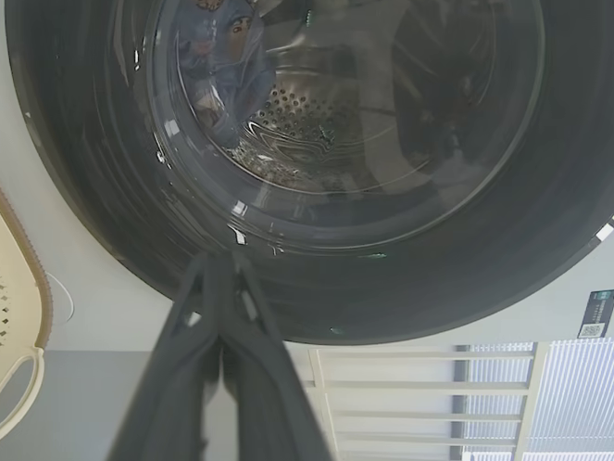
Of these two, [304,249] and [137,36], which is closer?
[137,36]

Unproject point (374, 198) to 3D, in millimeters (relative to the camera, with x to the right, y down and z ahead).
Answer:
(60, -29, 425)

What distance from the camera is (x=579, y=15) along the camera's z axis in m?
0.29

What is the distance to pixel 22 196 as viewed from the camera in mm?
418

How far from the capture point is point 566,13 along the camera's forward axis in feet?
0.98

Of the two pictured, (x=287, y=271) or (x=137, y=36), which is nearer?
(x=137, y=36)

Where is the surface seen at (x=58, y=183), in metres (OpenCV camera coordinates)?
(-0.210, -0.038, 0.358)

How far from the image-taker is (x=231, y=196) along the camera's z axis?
1.403ft

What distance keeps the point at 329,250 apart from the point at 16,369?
334 millimetres

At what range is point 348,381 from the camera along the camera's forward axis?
1604mm

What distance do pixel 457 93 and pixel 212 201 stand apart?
225 mm

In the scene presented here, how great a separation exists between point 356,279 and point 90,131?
0.862 ft

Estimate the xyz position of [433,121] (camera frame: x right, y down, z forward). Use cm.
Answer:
(10.3, -8.9, 38.4)

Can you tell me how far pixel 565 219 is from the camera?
369mm

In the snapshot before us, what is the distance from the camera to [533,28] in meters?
0.32

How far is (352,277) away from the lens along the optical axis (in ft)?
1.41

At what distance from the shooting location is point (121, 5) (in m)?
0.29

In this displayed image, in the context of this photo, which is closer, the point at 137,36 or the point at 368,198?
the point at 137,36

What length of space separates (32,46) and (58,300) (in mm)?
316

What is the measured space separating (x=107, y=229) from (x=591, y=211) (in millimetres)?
377

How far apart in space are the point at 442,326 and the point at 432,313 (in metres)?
0.01
